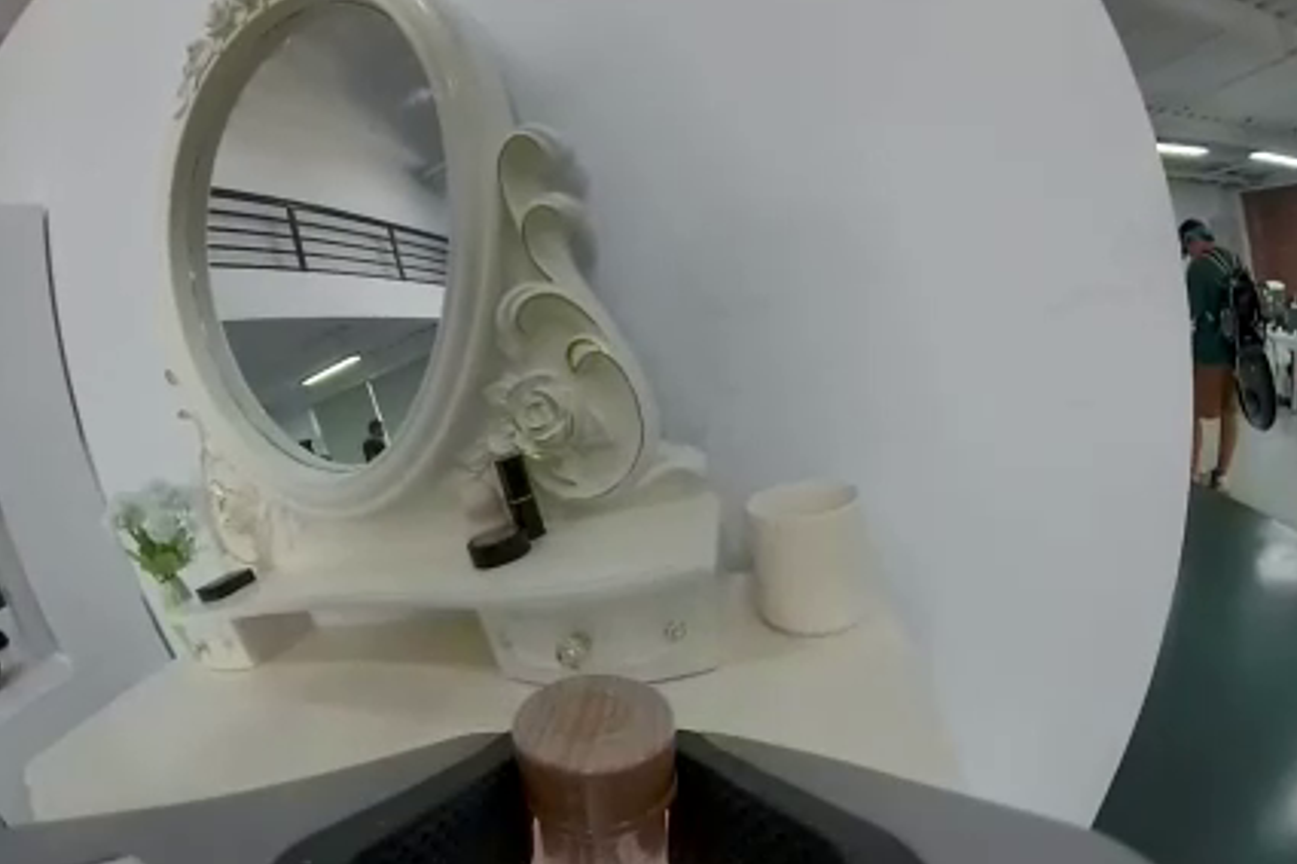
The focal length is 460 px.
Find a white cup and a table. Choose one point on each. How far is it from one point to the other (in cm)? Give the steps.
White cup: pixel (804, 560), depth ≈ 29.8 cm
Table: pixel (236, 743), depth ≈ 33.9 cm
Difference in the image plane ≈ 51.9 cm
Depth difference = 33.9 - 29.8 = 4.1 cm
Distance = √(difference in the image plane² + depth difference²) = √(51.9² + 4.1²) = 52.1 cm
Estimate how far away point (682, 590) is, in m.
0.286
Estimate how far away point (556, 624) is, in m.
0.311
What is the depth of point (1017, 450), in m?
0.334
